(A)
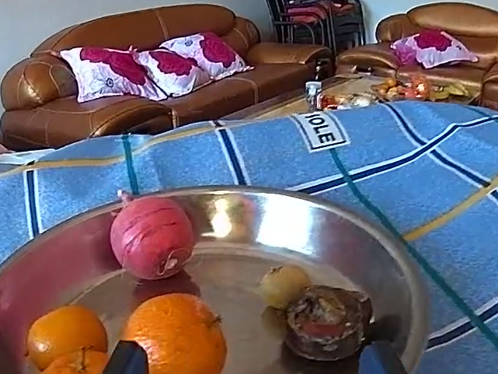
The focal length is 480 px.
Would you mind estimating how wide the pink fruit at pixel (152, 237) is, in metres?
0.054
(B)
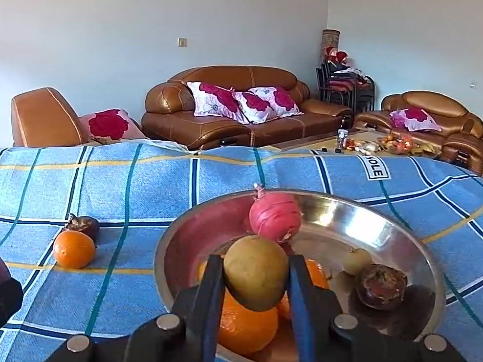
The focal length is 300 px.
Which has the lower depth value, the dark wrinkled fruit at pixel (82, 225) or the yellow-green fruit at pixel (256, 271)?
yellow-green fruit
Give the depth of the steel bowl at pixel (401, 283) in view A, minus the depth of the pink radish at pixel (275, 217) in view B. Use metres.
-0.047
